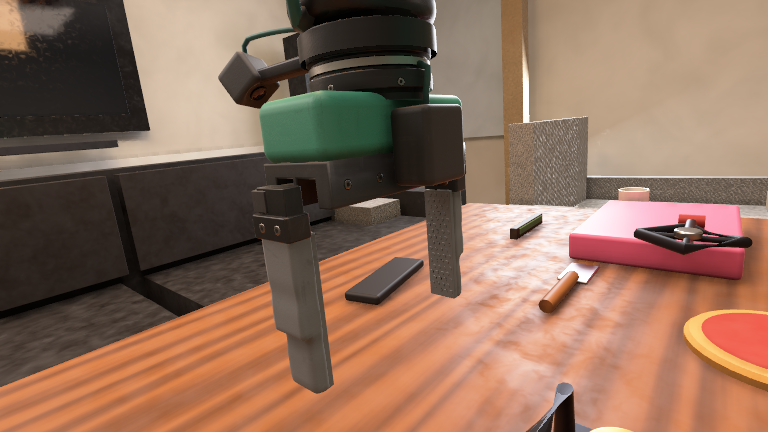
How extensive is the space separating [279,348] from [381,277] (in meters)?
0.243

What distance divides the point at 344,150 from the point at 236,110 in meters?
3.133

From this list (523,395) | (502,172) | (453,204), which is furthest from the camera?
(502,172)

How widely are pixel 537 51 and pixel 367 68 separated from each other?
350.0cm

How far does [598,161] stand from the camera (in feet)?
10.027

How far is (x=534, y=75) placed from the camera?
3.227 metres

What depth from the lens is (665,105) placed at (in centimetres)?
270.9

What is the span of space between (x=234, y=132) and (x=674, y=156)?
10.581 ft

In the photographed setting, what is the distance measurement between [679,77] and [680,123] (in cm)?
30.8

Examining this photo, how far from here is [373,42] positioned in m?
0.165

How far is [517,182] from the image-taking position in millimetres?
1926

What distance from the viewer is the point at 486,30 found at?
334.4cm

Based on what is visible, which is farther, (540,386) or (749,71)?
(749,71)

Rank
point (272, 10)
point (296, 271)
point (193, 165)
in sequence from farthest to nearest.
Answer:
point (272, 10) → point (193, 165) → point (296, 271)

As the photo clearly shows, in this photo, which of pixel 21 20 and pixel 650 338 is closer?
pixel 650 338

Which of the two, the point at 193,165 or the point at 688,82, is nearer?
the point at 193,165

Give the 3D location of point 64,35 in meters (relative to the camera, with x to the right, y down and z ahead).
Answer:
(-1.741, -0.983, 2.106)

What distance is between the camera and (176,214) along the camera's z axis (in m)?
1.601

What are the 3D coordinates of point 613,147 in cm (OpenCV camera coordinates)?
(176.2, -52.6, 296.9)

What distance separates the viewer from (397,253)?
0.921 metres

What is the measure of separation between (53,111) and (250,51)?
1397 millimetres

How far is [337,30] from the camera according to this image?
16.5 cm

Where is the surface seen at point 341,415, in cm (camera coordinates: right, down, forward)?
(-4.4, 20.7, 40.2)
